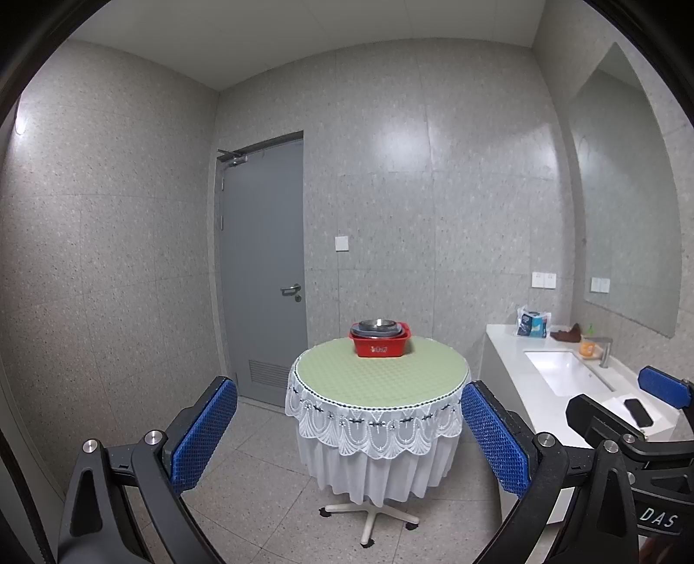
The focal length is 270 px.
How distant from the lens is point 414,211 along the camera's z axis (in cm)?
141.9

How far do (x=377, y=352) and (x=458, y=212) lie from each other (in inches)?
37.14

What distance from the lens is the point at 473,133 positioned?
1.21 m

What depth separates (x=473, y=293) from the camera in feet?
4.59

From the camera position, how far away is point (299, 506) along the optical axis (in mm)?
1110

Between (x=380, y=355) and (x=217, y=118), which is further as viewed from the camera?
(x=217, y=118)

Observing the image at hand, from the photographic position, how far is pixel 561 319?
124.2cm

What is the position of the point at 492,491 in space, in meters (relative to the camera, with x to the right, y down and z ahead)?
(0.763, 0.988, 1.055)

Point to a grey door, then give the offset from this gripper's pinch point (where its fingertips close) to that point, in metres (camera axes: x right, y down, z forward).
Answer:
(265, 304), offset (-0.596, -0.040, 1.786)

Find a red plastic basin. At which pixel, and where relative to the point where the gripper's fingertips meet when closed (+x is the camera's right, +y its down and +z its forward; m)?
(381, 344), offset (0.106, 0.091, 0.741)

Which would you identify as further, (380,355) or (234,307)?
(234,307)

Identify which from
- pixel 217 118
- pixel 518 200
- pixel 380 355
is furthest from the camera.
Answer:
pixel 217 118

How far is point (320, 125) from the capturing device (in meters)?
1.48

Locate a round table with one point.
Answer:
[382, 373]

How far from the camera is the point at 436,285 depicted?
1.46 metres

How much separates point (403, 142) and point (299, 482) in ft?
6.62

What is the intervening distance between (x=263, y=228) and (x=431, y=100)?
1.39 meters

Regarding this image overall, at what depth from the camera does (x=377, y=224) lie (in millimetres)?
1501

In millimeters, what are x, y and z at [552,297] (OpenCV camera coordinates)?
(1161, -44, 1242)

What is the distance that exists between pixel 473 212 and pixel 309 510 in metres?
1.78
